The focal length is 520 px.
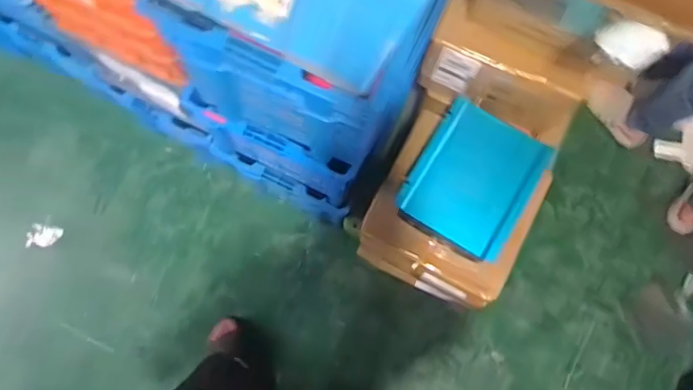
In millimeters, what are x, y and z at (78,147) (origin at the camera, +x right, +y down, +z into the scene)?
(-822, -147, 1593)

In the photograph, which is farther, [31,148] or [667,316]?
[31,148]

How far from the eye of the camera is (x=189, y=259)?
1508 mm

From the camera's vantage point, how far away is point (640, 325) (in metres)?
1.455

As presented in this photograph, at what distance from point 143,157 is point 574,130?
1351 mm

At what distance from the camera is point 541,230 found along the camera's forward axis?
1.558 meters

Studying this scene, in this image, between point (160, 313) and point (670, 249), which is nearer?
point (160, 313)

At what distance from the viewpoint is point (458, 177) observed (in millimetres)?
1037

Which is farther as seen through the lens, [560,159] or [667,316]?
[560,159]

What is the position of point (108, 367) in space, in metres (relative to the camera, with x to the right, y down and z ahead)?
(-0.646, 0.467, 1.410)

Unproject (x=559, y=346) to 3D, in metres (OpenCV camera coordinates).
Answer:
(0.607, 0.430, 1.479)

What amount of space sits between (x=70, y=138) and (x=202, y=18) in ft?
3.516

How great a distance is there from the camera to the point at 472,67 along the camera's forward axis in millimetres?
1020

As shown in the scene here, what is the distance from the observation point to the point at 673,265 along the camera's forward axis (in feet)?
5.201

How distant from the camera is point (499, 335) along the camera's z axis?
5.030 feet

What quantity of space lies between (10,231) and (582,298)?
1.634 metres

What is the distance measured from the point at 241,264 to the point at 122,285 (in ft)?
1.117

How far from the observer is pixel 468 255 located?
1.015 m

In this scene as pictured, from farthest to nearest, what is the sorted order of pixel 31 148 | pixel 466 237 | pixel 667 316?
pixel 31 148 > pixel 667 316 > pixel 466 237

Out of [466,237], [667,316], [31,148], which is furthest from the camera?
[31,148]

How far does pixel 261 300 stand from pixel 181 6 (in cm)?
92.3

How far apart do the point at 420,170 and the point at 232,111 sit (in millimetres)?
388

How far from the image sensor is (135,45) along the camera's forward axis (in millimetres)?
1079
